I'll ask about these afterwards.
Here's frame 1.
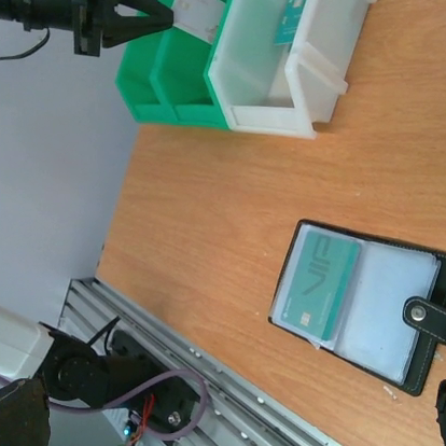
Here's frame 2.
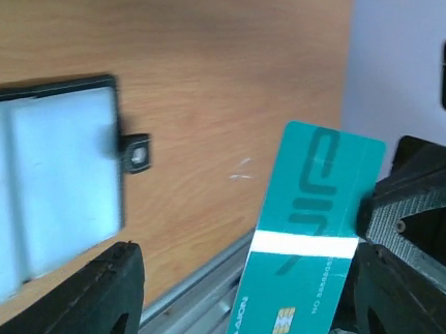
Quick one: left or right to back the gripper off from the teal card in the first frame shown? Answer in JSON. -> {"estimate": "left"}
